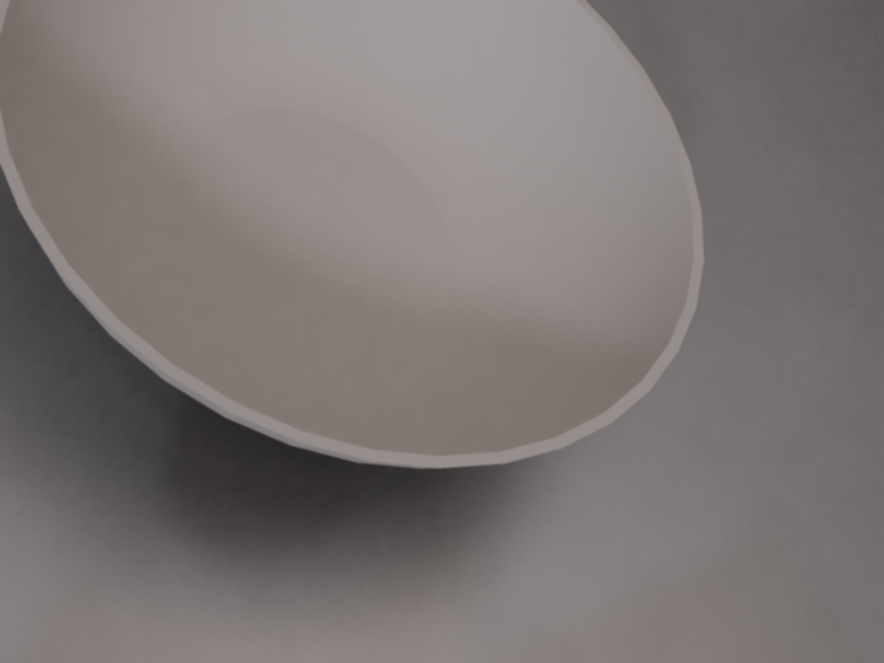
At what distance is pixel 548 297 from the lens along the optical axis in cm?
47.2

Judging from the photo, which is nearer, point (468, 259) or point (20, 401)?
point (20, 401)

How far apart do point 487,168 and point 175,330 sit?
0.114 m

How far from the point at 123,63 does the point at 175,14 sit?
23 millimetres

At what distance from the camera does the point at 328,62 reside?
0.496 metres

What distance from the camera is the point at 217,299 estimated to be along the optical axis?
1.450ft

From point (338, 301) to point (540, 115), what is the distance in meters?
0.087

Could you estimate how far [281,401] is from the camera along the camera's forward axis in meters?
0.425

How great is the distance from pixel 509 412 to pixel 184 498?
83 millimetres

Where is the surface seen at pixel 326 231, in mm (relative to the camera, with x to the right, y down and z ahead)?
(-31, -27, 468)

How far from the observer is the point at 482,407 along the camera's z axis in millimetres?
440

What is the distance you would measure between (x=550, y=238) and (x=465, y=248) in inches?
0.93

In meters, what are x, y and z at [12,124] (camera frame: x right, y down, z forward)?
(-0.100, -0.048, 0.405)

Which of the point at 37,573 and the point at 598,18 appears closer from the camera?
the point at 37,573

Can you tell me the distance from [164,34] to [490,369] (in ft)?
0.413

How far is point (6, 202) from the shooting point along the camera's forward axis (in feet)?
1.437

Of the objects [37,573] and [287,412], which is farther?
[287,412]

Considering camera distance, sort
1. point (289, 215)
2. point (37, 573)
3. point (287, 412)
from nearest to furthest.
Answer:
point (37, 573), point (287, 412), point (289, 215)

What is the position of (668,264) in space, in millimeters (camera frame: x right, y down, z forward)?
(60, -18, 460)

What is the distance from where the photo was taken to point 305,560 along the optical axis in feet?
1.366

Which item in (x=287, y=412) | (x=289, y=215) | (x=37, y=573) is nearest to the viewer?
(x=37, y=573)

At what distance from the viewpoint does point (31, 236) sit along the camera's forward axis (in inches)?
17.14

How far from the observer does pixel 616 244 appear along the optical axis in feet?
1.558
